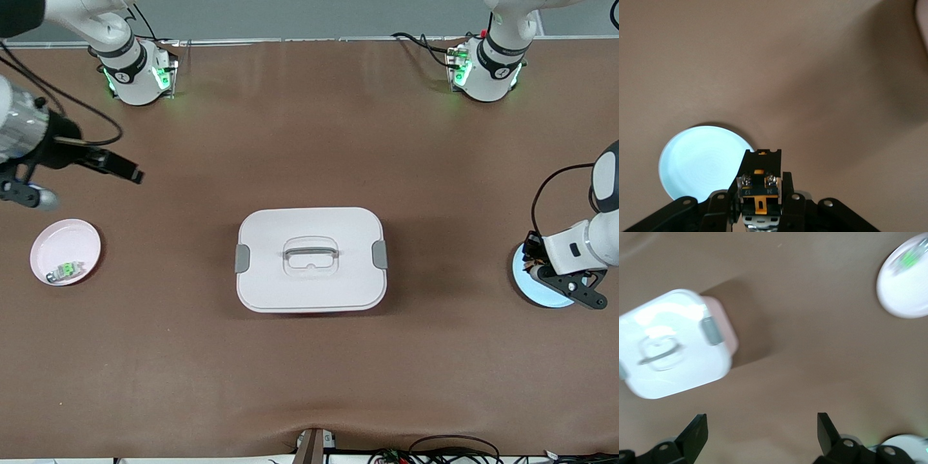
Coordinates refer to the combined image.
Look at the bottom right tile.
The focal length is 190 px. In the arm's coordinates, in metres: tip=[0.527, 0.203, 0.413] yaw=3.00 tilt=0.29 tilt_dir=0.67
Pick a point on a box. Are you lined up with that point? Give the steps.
Box: at (672, 343)
Going straight down, the gripper lands at: (798, 323)
Error right in the picture ≈ -0.309 m
Error up in the picture ≈ -0.029 m
Picture right, in the arm's axes = (cos(yaw), sin(yaw)) = (cos(3.00), sin(3.00)) = (-0.990, 0.141)
Picture up, in the arm's axes = (-sin(yaw), cos(yaw)) = (-0.141, -0.990)
Move = error right × picture right + error up × picture up = -0.309 × (-0.990, 0.141) + (-0.029) × (-0.141, -0.990) = (0.310, -0.015) m
Goal = tip + move = (0.527, 0.203) + (0.310, -0.015) = (0.837, 0.188) m
Length of the move = √(0.310² + (-0.015)²) = 0.310 m
Lined up (within 0.02 m)? 0.310 ≥ 0.02, so no
